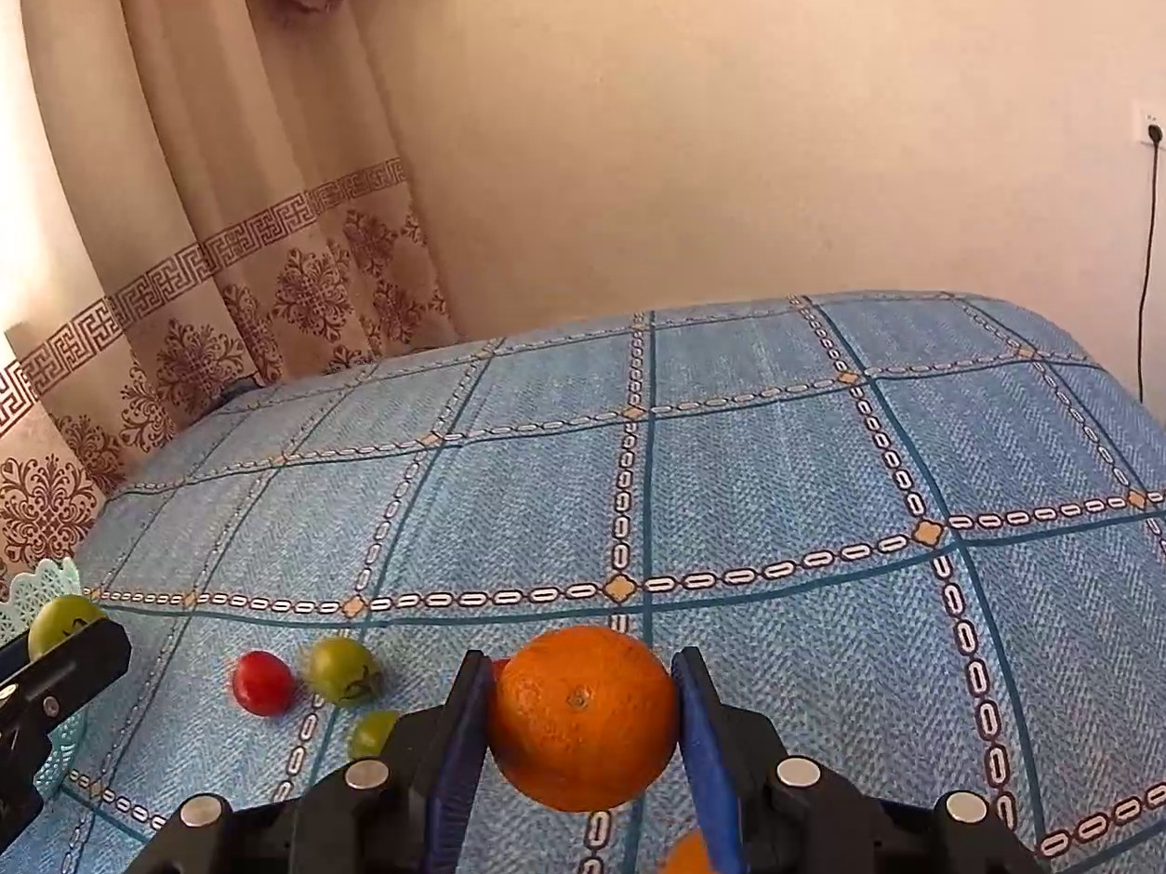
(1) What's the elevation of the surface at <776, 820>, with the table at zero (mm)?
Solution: 93
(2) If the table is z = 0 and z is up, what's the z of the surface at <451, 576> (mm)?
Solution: 0
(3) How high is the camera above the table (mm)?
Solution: 173
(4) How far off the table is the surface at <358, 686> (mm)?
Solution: 17
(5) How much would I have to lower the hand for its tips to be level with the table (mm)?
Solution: 63
